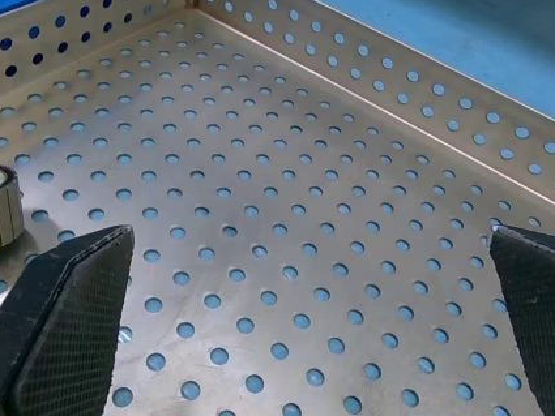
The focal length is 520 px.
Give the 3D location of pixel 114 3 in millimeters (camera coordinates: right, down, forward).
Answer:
(-86, -108, 261)

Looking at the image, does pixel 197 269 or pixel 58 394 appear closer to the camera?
pixel 58 394

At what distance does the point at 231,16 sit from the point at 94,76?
0.098m

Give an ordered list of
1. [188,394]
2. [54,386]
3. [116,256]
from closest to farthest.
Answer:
1. [54,386]
2. [116,256]
3. [188,394]

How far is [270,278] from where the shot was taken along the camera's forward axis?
0.199m

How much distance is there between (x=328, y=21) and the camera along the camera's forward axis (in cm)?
27.9

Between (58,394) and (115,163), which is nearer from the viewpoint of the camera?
(58,394)

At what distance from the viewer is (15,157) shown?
210 mm

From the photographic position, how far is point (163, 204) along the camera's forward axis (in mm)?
212

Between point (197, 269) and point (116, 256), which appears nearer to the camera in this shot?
point (116, 256)

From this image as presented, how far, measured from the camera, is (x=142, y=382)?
162mm

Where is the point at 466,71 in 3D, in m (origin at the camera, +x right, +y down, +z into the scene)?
(0.118, -0.086, 0.322)

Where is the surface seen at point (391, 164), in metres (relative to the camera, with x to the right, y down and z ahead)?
(0.056, -0.022, 0.258)

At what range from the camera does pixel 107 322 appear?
0.084m

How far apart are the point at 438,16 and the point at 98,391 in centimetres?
35.8

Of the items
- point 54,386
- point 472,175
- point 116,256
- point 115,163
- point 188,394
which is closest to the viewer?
point 54,386

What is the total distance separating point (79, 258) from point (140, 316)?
0.351 ft

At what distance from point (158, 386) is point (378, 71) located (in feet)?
0.650

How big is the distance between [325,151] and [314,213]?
0.043m

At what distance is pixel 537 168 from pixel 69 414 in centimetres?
25.7

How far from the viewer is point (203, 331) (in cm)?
17.8

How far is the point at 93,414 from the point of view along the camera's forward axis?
7.6 cm

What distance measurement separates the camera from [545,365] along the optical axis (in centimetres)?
8.5
